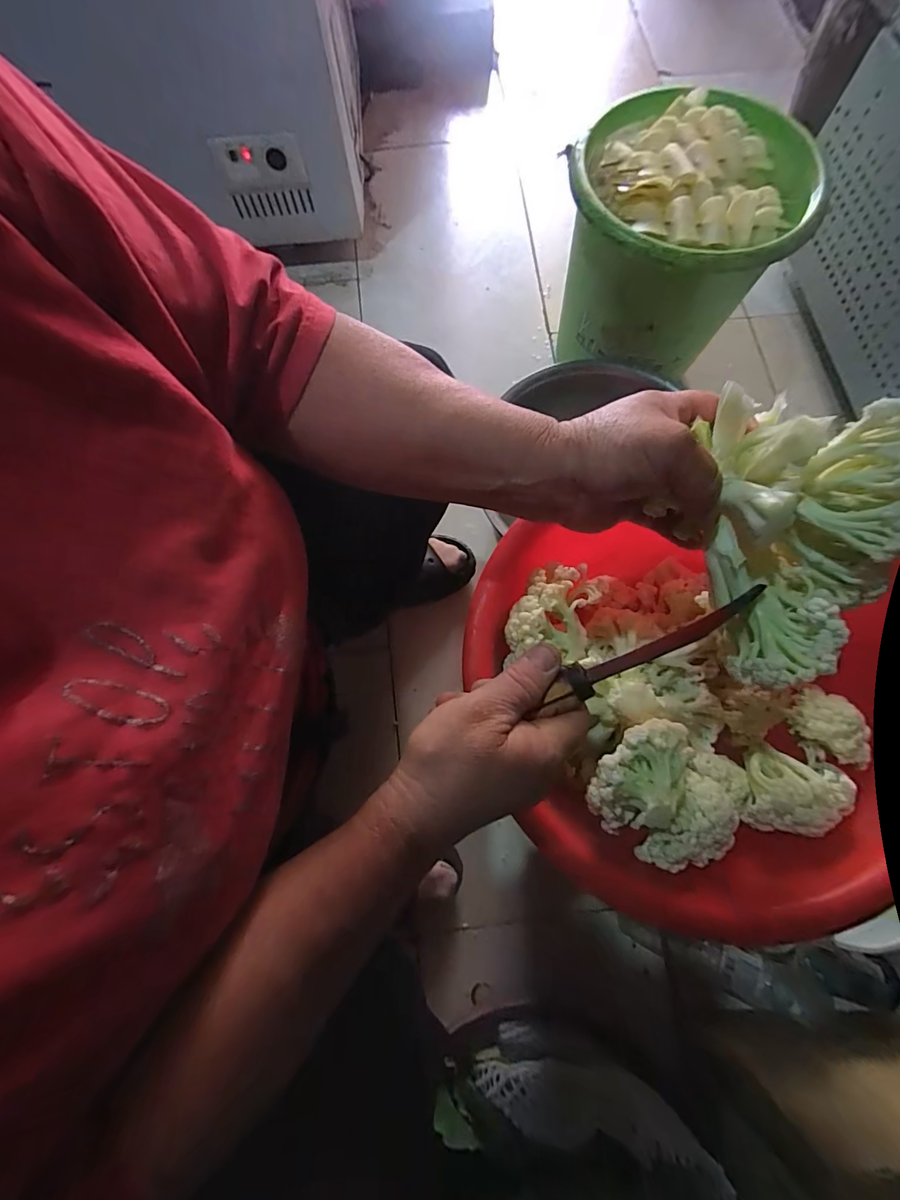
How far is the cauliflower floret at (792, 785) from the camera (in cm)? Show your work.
Edge pixels: (749, 791), (857, 791)
True size ≈ 8.4 cm
Apparent size = 857 - 749 = 108 px
Focal length ≈ 440 px
Depth = focal length * true size / apparent size = 440 * 8.4 / 108 = 34.2 cm
